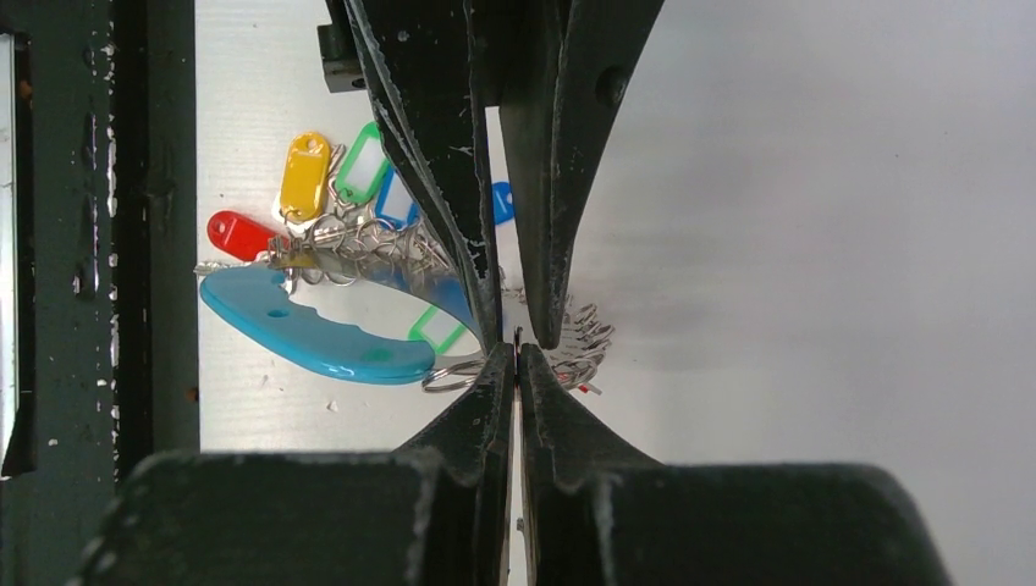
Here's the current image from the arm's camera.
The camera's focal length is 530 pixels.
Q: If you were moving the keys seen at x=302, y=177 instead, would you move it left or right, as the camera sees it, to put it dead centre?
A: right
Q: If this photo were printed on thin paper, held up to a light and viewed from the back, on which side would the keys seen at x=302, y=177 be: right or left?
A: right
